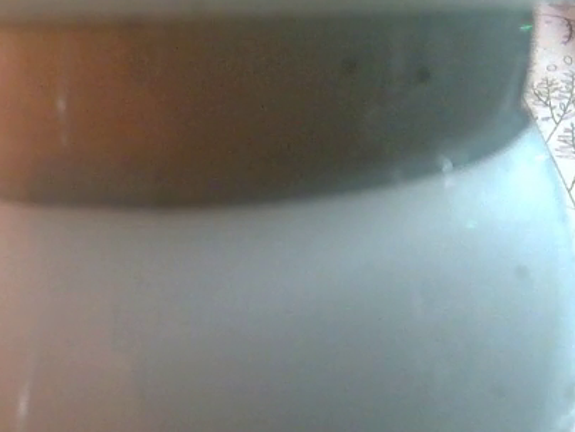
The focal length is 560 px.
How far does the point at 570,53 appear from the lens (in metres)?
0.39

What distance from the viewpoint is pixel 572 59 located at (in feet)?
1.27

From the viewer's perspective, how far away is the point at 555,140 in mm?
336

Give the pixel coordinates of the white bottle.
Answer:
(239, 372)

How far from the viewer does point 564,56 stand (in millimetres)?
393
